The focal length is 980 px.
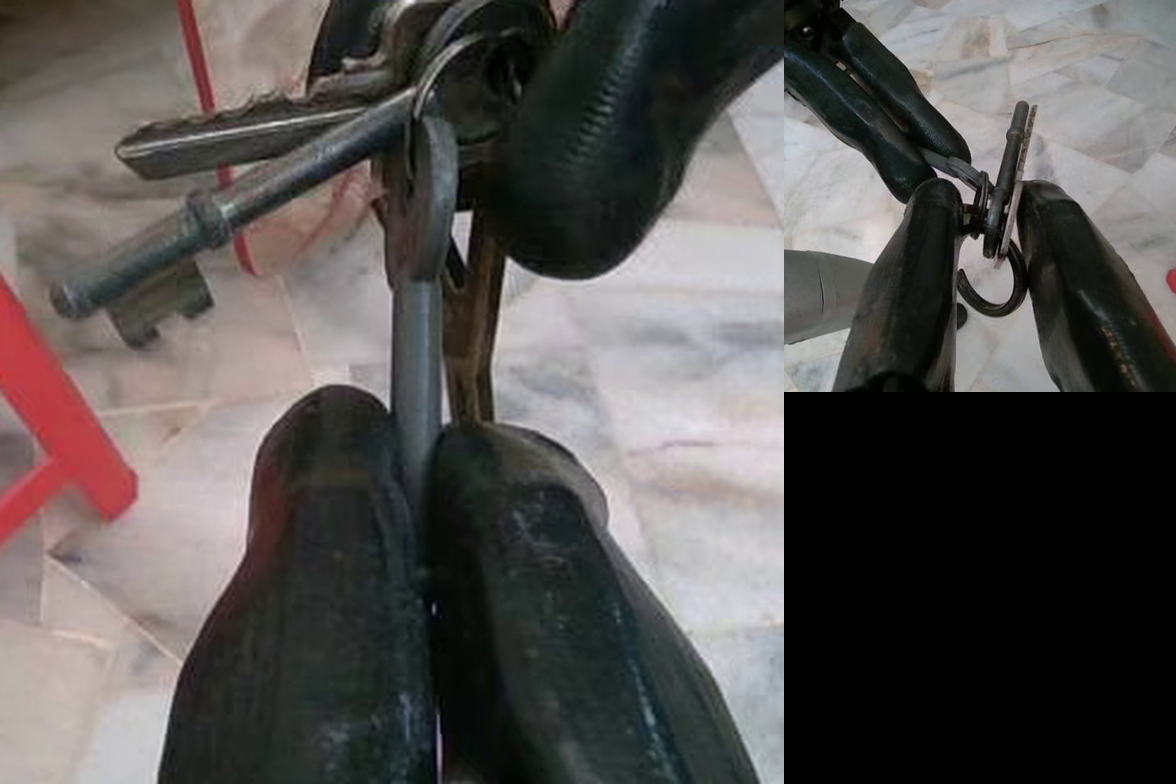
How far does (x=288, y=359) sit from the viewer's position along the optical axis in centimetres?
111.5

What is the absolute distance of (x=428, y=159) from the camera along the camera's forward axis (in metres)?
0.098

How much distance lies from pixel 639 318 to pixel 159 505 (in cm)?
58.7

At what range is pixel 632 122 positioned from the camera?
0.090 m

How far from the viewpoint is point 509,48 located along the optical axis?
4.00 inches

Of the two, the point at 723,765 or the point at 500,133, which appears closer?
the point at 723,765

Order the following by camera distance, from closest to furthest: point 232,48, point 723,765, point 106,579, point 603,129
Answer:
point 723,765
point 603,129
point 232,48
point 106,579

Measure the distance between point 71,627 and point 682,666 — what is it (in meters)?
0.939

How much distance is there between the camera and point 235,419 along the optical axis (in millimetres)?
1068

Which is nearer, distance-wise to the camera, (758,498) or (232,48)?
(232,48)

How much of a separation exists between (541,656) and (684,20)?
0.060 m

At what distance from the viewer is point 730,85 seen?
0.094 meters

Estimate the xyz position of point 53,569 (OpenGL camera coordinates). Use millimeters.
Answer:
(-337, -178, -952)

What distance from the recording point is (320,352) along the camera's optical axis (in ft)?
3.695

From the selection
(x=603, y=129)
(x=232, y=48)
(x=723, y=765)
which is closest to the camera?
(x=723, y=765)

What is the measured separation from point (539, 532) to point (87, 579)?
0.950 metres

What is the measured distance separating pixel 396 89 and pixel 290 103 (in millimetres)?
11

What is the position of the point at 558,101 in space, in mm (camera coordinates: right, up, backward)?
(15, 27, -91)

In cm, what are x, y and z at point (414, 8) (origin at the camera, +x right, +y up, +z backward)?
(0.2, 4.1, -10.4)

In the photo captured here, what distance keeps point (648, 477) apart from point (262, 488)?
38.56 inches

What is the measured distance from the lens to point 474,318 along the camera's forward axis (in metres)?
0.113

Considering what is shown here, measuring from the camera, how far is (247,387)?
109.0 centimetres

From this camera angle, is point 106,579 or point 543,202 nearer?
point 543,202
